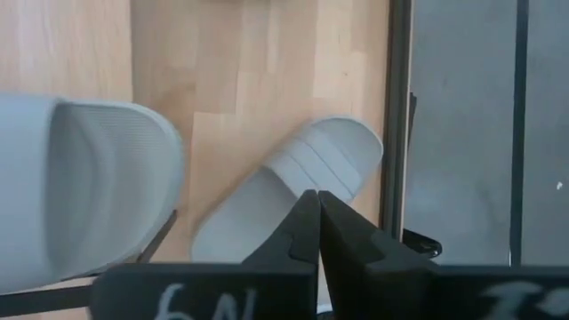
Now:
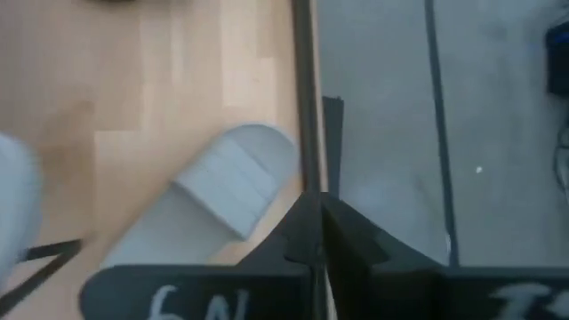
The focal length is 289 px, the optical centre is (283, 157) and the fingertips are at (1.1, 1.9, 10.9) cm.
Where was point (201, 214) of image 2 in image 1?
[285, 199]
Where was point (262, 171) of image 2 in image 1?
[348, 165]
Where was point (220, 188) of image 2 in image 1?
[308, 176]
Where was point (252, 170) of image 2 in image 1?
[340, 163]
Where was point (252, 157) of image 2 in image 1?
[340, 151]
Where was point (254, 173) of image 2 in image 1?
[342, 167]
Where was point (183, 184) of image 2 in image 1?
[272, 168]
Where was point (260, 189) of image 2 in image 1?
[345, 182]
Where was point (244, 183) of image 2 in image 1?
[331, 175]
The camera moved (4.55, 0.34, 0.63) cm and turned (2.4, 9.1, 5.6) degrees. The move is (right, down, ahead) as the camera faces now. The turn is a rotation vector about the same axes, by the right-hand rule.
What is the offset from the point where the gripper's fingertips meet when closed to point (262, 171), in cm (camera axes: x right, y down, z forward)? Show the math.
Same point in image 1: (348, 165)
Lens distortion: small
Without the rotation = (348, 165) rotated by (-2.4, -9.1, -5.6) degrees = (302, 173)
Shift in x = 302 - 262 = 40 px
Pixels from centre = 302 - 283 = 19 px
Depth = (focal length * move right - pixels from centre * move ahead) / shift = (289 * 4.55 - 19 * 0.63) / 40 = (1314.95 - 11.97) / 40 = 1302.98 / 40 = 32.6 cm
Right of the camera = (x - centre x) * depth / focal length = (262 - 283) * 32.6 / 289 = -2.4 cm
Down from the camera = (y - centre y) * depth / focal length = (171 - 157) * 32.6 / 289 = 1.6 cm
From the fingertips = (right, down, depth) - fingertips = (-2.4, 1.6, 32.6) - (1.1, 1.9, 10.9) = (-3.5, -0.3, 21.7) cm
Would closing now pinch that exact spot? no
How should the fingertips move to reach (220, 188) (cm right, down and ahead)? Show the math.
Same point in image 1: (308, 176)
Lens distortion: small
Without the rotation = (308, 176) rotated by (-2.4, -9.1, -5.6) degrees = (264, 188)
Shift in x = 264 - 220 = 44 px
Pixels from centre = 264 - 283 = -19 px
Depth = (focal length * move right - pixels from centre * move ahead) / shift = (289 * 4.55 - (-19) * 0.63) / 44 = (1314.95 - (-11.97)) / 44 = 1326.92 / 44 = 30.2 cm
Right of the camera = (x - centre x) * depth / focal length = (220 - 283) * 30.2 / 289 = -6.6 cm
Down from the camera = (y - centre y) * depth / focal length = (188 - 157) * 30.2 / 289 = 3.2 cm
From the fingertips = (right, down, depth) - fingertips = (-6.6, 3.2, 30.2) - (1.1, 1.9, 10.9) = (-7.7, 1.3, 19.3) cm
Would closing now pinch that exact spot? no
